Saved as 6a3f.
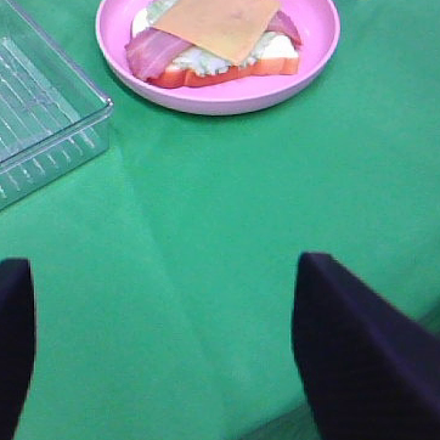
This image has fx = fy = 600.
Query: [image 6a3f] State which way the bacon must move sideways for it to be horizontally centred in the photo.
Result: right
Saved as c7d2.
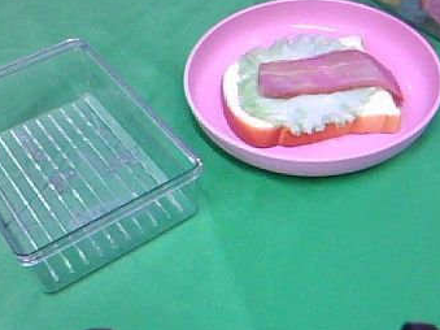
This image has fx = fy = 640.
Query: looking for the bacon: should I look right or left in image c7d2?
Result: right
